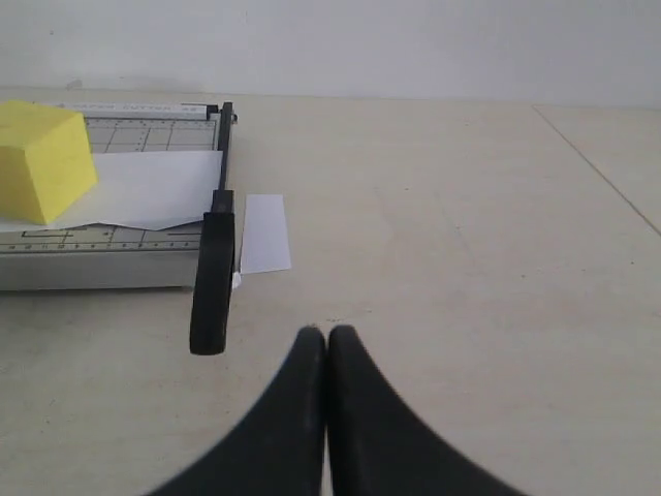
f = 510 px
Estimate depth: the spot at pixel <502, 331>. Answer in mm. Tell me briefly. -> The distance between the lens and the spot at pixel <502, 331> is 359 mm.
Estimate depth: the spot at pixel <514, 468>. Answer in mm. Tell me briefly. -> The distance between the lens and the spot at pixel <514, 468> is 280 mm.
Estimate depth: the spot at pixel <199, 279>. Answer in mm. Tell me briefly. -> The distance between the lens and the spot at pixel <199, 279> is 279 mm.
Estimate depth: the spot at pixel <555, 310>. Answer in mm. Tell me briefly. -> The distance between the lens and the spot at pixel <555, 310> is 379 mm.
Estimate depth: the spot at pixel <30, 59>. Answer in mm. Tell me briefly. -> The distance between the lens and the spot at pixel <30, 59> is 611 mm.
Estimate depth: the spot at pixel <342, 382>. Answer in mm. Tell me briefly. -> The distance between the lens and the spot at pixel <342, 382> is 91 mm.
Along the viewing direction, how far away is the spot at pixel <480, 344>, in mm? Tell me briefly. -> From the lens, the spot at pixel <480, 344> is about 348 mm away.
